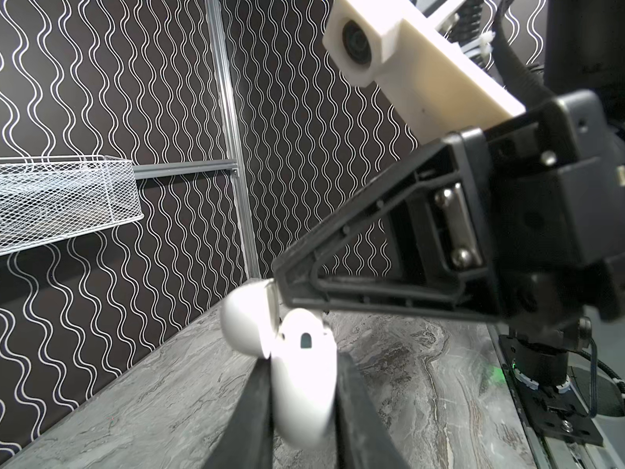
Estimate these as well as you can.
closer to camera: the spot at pixel <97, 240> or the spot at pixel <294, 388>?
the spot at pixel <294, 388>

Straight-line distance, the spot at pixel <218, 344> to the spot at pixel <557, 279>?
67.2 centimeters

Estimate the distance from the camera to the spot at pixel <184, 225>.
77.6 centimeters

Is the spot at pixel <144, 42> more remote from the camera than the spot at pixel <557, 279>? Write 1 for yes and 0 for no.
1

Q: distance between the spot at pixel <97, 240> and the spot at pixel <184, 225>?
23.1 centimeters

